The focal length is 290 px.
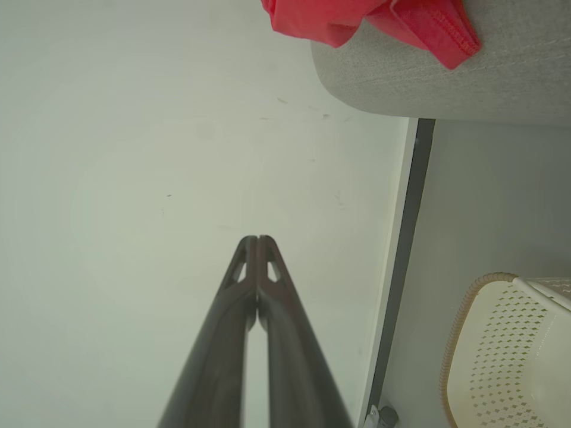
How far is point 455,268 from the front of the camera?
2.046 ft

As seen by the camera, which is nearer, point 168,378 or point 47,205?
point 47,205

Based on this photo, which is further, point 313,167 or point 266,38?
point 313,167

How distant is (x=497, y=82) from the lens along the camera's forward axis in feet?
0.604

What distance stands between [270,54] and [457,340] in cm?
57.3

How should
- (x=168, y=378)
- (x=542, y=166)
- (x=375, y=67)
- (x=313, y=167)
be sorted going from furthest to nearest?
(x=168, y=378)
(x=313, y=167)
(x=542, y=166)
(x=375, y=67)

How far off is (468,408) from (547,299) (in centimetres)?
26.2

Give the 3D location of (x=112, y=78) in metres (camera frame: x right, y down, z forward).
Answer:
(-0.311, -0.245, 0.517)

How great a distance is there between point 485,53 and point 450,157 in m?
0.501

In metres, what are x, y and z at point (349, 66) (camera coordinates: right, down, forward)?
(0.070, -0.162, 0.330)

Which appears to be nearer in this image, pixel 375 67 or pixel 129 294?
pixel 375 67

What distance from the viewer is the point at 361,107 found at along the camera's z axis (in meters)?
0.424

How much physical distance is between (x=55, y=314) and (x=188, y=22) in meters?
0.718

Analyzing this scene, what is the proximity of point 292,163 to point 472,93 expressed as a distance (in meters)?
0.431

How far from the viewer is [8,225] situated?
56.9 centimetres

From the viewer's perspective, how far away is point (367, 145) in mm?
638

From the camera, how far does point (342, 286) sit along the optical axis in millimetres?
768

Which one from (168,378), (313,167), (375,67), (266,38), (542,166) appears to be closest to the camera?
(375,67)

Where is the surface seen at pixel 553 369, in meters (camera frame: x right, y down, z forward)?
(0.407, 0.236, 0.424)

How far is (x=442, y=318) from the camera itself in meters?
0.665

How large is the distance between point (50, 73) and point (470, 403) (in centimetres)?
91.5

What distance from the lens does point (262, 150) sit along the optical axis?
1.990 feet

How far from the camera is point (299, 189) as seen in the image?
65.1cm
